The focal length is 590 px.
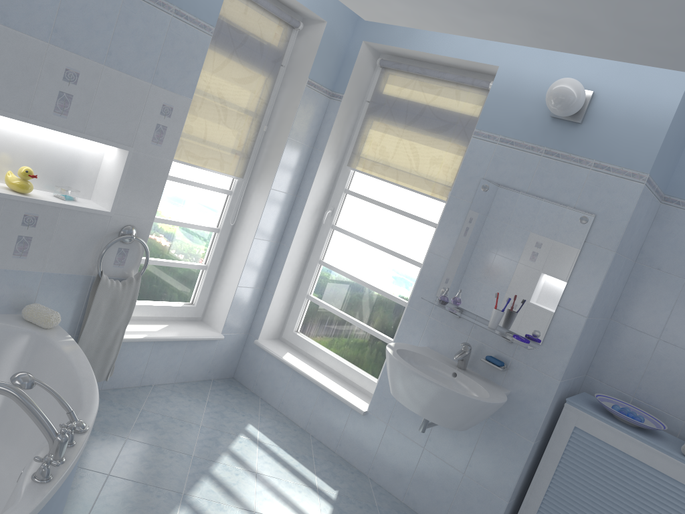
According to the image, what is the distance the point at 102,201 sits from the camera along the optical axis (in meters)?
2.99

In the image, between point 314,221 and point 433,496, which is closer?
point 433,496

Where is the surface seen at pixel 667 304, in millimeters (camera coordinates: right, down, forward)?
(1680, 247, 3063)

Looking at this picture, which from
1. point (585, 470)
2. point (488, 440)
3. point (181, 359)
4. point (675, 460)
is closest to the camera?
point (675, 460)

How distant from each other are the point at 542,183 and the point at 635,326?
0.92 meters

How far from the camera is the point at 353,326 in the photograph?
383 centimetres

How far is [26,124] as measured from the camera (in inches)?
106

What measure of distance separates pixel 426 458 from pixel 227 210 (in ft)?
6.26

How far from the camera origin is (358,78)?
384cm

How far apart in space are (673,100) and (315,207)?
84.7 inches

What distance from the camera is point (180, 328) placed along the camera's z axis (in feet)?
12.1

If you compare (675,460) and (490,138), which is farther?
(490,138)

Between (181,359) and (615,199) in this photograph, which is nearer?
(615,199)

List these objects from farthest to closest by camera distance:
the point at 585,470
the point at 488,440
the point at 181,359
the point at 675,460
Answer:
the point at 181,359 → the point at 488,440 → the point at 585,470 → the point at 675,460

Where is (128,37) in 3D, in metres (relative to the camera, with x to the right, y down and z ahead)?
(-0.97, -1.00, 2.70)

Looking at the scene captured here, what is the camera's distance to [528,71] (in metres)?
3.09

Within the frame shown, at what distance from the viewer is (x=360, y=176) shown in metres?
3.91

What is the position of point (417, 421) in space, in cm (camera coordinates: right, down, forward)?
(41, 91, 327)

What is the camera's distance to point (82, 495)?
7.92 feet

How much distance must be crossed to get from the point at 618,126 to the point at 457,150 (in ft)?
3.03

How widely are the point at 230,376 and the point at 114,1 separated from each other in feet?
8.05

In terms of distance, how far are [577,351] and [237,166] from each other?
2216 millimetres

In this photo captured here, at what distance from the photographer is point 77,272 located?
2.93 meters
